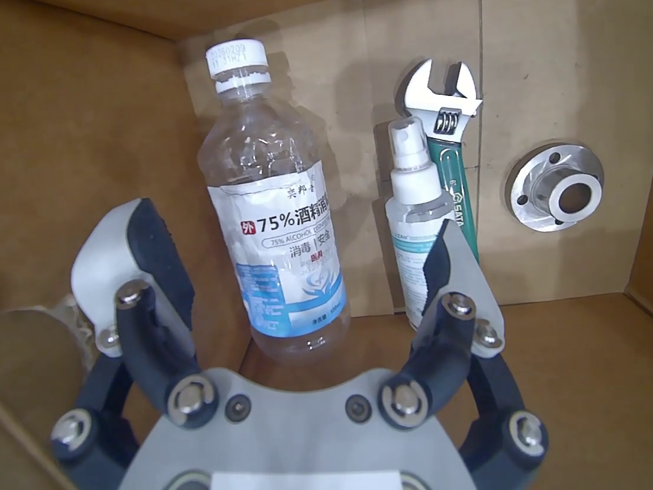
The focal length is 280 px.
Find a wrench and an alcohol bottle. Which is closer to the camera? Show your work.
Wrench: at (443, 105), depth: about 16.3 cm
Alcohol bottle: at (264, 170), depth: about 13.6 cm
Comparison: 13.6 < 16.3
Closer: alcohol bottle
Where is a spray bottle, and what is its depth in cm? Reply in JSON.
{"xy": [415, 208], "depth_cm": 16.8}
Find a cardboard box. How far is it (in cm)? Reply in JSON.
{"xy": [50, 99], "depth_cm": 10.4}
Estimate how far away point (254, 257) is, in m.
0.152
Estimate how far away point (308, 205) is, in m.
0.146
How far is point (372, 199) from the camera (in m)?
0.198
